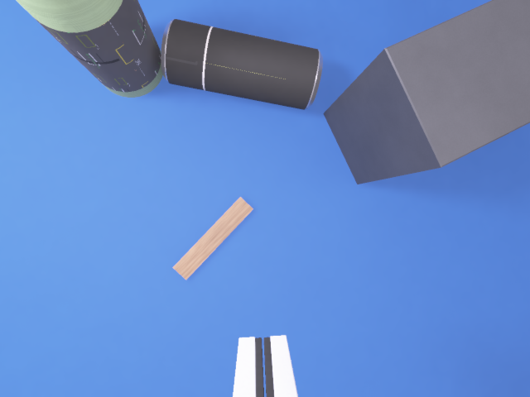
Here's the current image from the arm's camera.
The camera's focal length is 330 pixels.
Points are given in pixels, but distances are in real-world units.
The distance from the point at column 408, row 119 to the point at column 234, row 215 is 17 centimetres.
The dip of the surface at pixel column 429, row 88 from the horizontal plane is 0 deg.
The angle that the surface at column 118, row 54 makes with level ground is 90 deg.
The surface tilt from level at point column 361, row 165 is 90 deg.
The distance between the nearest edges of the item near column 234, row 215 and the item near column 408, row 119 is 10 centimetres.
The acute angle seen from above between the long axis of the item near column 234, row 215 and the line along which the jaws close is 44 deg.
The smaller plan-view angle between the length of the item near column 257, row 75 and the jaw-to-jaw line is 12 deg.
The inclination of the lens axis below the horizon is 84 deg.
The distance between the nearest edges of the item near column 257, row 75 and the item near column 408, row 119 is 2 centimetres.
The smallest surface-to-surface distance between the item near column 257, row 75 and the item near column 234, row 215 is 9 centimetres.
